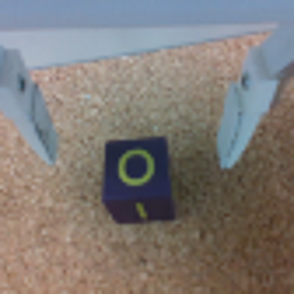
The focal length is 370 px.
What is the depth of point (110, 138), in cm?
24.5
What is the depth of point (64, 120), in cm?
25.8
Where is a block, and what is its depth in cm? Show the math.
Location: (138, 183)
Endpoints: (105, 183), (171, 177)
Size in pixels = √((171 - 105)² + (183 - 177)²) = 66 px
Actual size ≈ 3.4 cm
Depth = focal length · actual size / size in pixels = 370 · 3.4 / 66 = 19.1 cm
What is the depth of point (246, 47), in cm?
27.1
